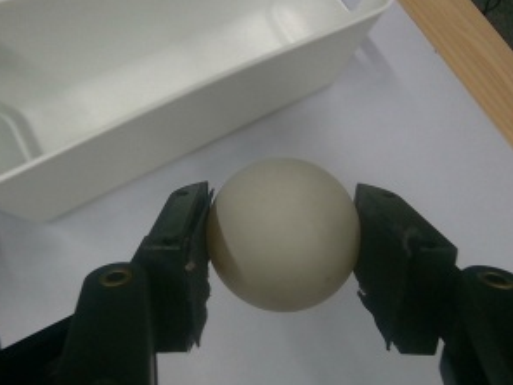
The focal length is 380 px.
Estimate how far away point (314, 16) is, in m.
0.30
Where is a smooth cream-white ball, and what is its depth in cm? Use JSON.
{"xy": [283, 243], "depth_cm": 8.6}
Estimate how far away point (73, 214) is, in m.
0.26
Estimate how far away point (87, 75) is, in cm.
28.1
